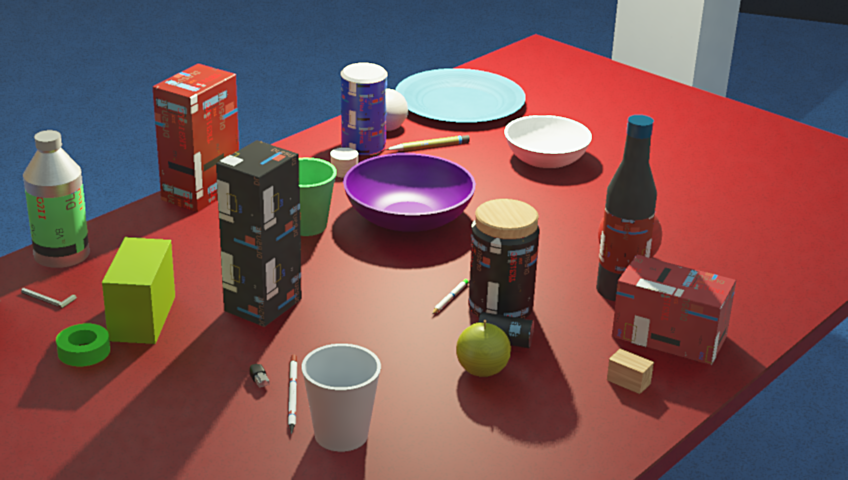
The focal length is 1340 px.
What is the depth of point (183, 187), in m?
1.791
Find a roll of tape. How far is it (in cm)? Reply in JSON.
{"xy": [84, 352], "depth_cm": 147.8}
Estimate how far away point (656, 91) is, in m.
2.197
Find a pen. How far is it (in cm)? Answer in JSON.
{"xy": [450, 296], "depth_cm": 162.2}
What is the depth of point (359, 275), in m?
1.670
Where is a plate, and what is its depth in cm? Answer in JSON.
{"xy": [461, 95], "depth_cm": 215.0}
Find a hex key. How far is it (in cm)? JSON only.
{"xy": [49, 300], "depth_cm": 159.1}
